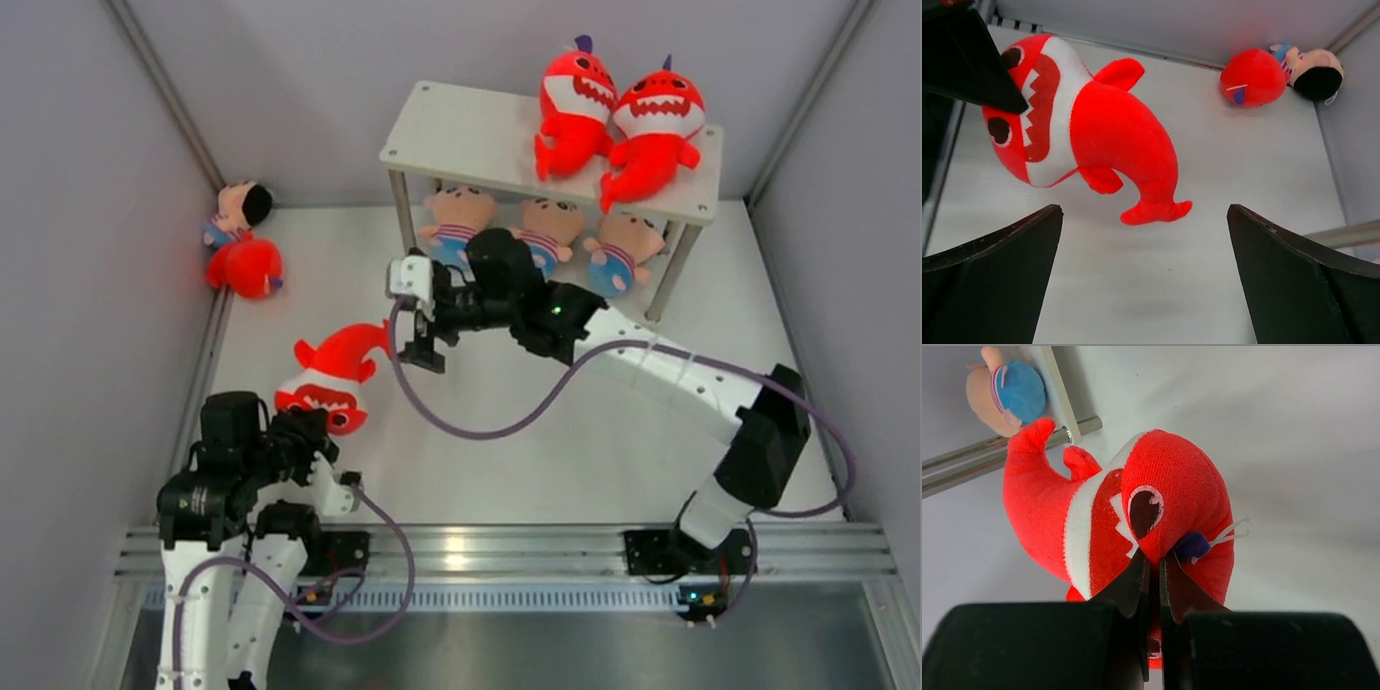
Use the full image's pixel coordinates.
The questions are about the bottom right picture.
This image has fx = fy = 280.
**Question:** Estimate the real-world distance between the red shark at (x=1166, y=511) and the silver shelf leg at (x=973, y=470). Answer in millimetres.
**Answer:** 383 millimetres

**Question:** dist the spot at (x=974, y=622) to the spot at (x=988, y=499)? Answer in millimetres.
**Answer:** 697 millimetres

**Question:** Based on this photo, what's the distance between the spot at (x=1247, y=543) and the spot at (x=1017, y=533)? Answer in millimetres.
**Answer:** 273 millimetres

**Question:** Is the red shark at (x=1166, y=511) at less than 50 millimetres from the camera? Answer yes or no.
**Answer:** No

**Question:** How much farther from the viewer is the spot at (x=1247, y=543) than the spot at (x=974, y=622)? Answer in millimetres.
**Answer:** 329 millimetres

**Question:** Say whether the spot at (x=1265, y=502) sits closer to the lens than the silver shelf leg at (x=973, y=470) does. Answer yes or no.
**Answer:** Yes

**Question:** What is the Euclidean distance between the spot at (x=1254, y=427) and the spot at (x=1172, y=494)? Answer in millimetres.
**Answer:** 195 millimetres

